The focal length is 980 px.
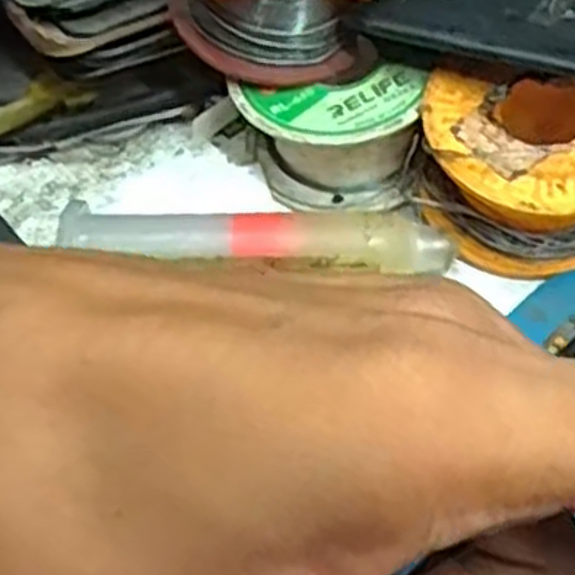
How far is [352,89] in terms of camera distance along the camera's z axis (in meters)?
0.227

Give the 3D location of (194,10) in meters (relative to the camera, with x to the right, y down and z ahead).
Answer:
(-0.022, -0.065, 0.230)

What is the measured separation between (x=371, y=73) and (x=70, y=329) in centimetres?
12.7

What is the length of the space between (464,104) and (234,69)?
0.055m

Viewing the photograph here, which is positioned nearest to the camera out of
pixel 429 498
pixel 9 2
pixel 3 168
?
pixel 429 498

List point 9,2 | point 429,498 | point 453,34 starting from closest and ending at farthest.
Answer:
1. point 429,498
2. point 453,34
3. point 9,2

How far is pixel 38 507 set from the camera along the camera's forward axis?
118 mm

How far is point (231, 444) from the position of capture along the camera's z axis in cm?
11.1

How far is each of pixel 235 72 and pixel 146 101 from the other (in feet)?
0.138

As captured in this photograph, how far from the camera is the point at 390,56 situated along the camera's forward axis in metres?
0.231

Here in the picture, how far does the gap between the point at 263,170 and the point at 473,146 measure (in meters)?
0.062

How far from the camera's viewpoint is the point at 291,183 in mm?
249

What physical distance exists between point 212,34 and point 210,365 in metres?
0.133

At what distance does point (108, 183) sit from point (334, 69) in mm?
68

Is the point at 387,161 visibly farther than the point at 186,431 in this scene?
Yes

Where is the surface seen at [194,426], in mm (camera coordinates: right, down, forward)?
(-10, 16, 113)

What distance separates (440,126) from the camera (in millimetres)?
215

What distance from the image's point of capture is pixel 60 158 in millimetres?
261

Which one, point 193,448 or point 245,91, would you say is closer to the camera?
point 193,448

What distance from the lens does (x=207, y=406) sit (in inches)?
4.45

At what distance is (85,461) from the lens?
11.8 cm

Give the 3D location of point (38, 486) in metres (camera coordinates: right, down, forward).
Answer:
(-0.029, 0.023, 0.118)

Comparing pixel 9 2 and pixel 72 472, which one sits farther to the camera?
pixel 9 2
